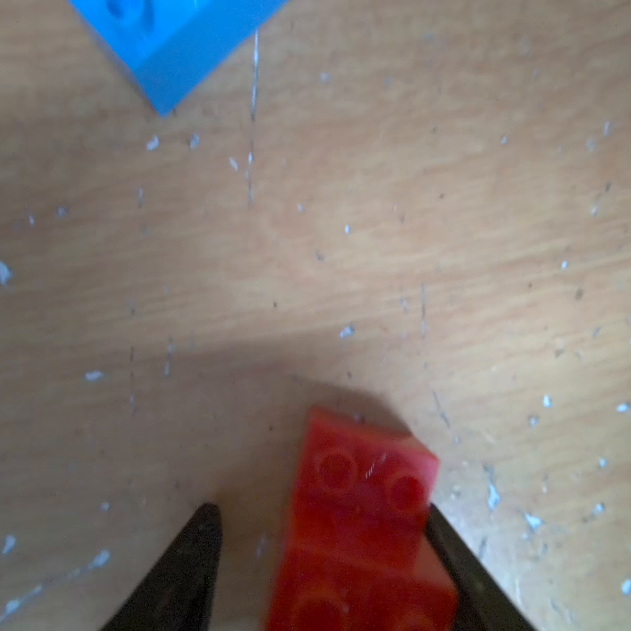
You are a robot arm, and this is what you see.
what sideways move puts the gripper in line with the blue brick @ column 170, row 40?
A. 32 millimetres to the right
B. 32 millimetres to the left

B

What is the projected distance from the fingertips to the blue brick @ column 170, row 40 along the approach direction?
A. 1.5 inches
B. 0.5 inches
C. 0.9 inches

A

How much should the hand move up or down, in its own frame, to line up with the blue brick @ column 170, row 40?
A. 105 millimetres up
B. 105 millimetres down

A

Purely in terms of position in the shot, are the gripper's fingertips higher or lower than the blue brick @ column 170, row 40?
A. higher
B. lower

B

